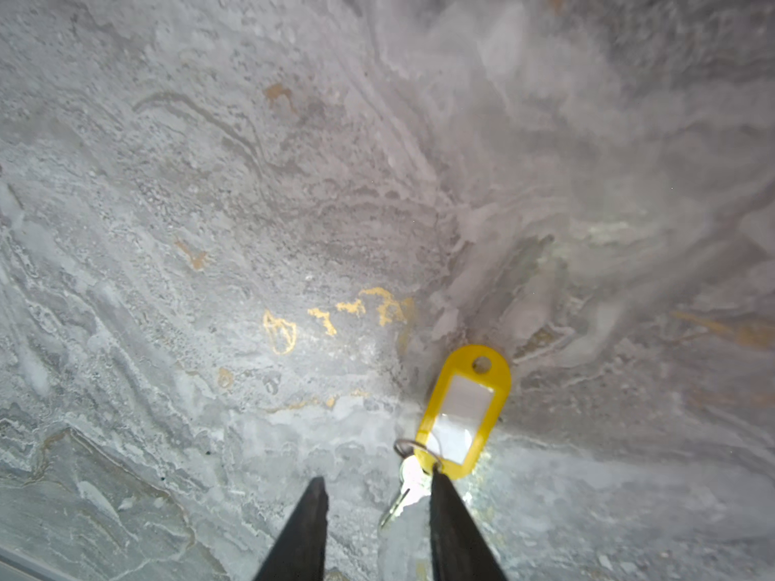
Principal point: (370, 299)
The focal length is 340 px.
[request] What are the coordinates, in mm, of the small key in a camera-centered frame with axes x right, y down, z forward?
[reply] (15, 65, 131)
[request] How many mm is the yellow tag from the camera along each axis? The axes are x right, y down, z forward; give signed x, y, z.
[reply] (31, 28, 114)
